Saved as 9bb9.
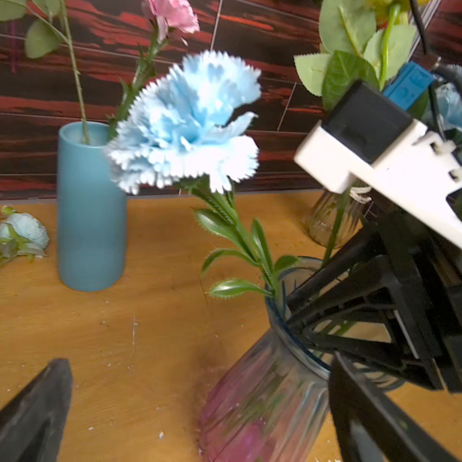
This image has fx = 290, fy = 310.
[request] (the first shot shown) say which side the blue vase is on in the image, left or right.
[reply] Left
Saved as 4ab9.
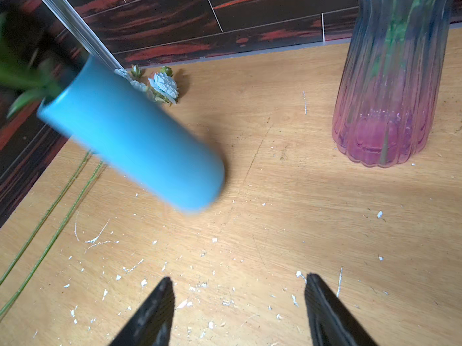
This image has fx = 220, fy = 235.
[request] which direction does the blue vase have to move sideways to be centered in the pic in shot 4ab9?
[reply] Right
